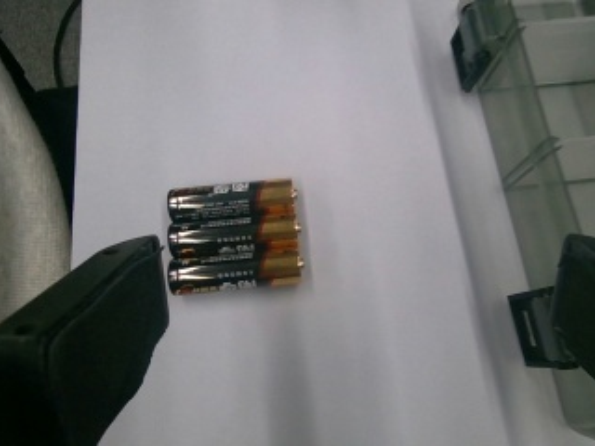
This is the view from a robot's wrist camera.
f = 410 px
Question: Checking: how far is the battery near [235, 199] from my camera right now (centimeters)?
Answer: 15.5 centimeters.

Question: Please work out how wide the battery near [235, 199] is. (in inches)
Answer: 0.5 inches.

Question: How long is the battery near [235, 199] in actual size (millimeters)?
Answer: 49 millimeters.

